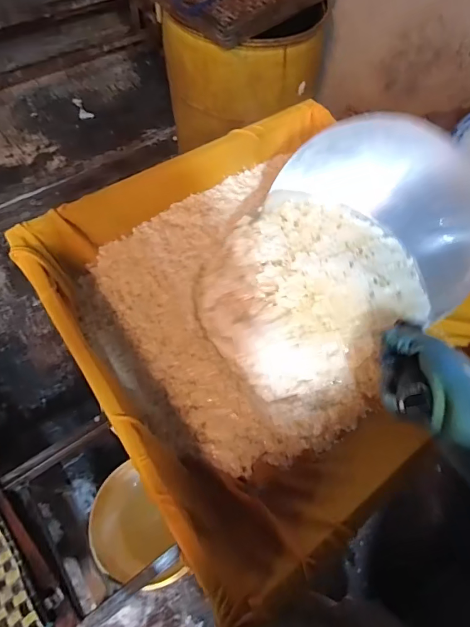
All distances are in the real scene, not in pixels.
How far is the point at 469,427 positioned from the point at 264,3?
1274 mm

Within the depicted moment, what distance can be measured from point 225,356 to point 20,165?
1.907m

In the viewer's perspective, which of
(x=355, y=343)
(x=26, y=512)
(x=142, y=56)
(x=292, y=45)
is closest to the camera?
(x=355, y=343)

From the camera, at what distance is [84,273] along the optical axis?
0.634 m

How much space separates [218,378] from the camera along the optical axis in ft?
1.819

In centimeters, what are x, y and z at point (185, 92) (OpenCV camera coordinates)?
(-17.3, -80.4, 142.2)

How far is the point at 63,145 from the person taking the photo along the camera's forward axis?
2.225 meters

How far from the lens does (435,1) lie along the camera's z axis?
111.0 cm

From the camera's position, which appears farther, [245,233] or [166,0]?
[166,0]

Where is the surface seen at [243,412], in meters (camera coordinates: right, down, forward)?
(0.014, 0.124, 0.530)

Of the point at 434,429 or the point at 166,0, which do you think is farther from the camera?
the point at 166,0

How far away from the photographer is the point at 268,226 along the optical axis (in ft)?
1.944

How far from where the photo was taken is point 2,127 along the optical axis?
7.049 ft

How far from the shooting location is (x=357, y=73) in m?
1.457

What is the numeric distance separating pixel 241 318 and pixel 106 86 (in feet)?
7.623

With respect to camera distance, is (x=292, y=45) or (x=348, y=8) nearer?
(x=292, y=45)

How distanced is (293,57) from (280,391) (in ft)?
3.814

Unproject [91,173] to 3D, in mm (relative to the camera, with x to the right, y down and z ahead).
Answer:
(-753, -758, 2185)

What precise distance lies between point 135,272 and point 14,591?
2.519 feet

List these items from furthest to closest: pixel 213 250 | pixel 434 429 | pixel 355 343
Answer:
pixel 213 250 > pixel 355 343 > pixel 434 429

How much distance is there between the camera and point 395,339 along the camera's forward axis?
0.467 m

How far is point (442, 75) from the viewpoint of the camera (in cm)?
124.6

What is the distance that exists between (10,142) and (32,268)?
198.1 centimetres
